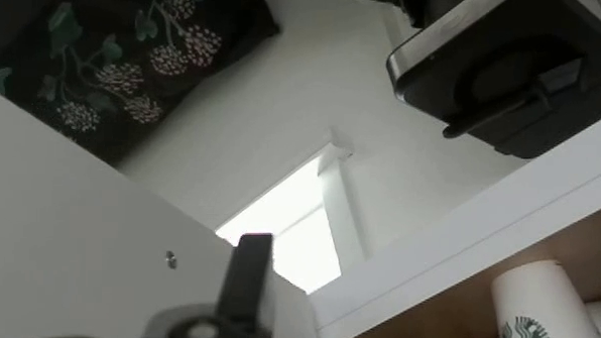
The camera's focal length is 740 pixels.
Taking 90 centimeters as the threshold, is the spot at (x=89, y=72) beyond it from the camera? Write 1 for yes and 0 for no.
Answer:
1
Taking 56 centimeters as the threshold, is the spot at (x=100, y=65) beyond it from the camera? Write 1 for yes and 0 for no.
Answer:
1
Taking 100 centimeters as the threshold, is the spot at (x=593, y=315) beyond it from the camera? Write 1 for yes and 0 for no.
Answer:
0
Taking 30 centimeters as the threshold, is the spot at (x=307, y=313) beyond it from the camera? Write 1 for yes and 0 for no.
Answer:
1
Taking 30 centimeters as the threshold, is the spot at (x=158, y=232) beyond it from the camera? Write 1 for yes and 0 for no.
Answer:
1
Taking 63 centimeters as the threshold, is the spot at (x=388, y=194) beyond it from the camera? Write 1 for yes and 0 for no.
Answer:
1
